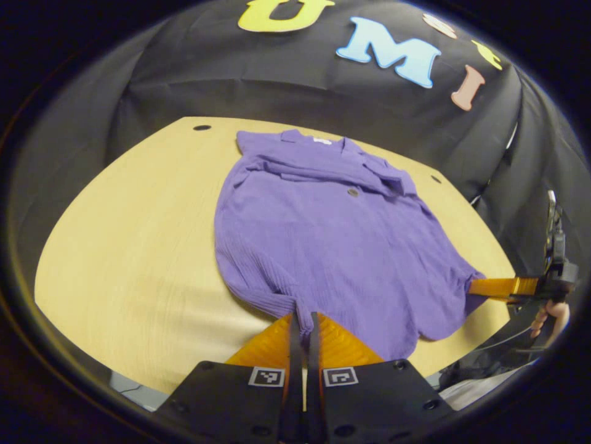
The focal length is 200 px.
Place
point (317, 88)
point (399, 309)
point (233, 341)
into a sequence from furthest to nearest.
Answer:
point (317, 88) → point (399, 309) → point (233, 341)

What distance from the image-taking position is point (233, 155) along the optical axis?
40.7 cm

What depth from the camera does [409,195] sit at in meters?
0.39

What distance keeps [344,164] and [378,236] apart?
0.695 feet

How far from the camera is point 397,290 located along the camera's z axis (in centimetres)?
22.8

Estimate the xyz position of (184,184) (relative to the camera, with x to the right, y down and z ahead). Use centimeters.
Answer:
(-19.9, -7.8, 30.8)

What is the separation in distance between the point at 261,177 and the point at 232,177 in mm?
54

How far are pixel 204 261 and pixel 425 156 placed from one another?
0.93 metres

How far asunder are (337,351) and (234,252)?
0.547 ft

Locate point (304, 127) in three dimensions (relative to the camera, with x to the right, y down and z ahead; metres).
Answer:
(0.031, -0.410, 0.672)

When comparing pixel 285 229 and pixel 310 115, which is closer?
pixel 285 229

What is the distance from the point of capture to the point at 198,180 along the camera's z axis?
321 mm

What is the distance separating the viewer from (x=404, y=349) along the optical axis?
15.9 centimetres

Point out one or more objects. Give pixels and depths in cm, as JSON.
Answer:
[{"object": "purple button-up garment", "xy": [335, 240], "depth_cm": 27.5}, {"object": "wooden table", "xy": [138, 246], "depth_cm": 20.1}, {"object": "black cloth wall", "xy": [304, 80], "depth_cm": 51.4}]

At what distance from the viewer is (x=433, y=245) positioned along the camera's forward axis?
309 mm

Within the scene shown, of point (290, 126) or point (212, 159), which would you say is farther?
point (290, 126)

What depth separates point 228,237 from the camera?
0.770ft

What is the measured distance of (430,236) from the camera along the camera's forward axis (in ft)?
1.07
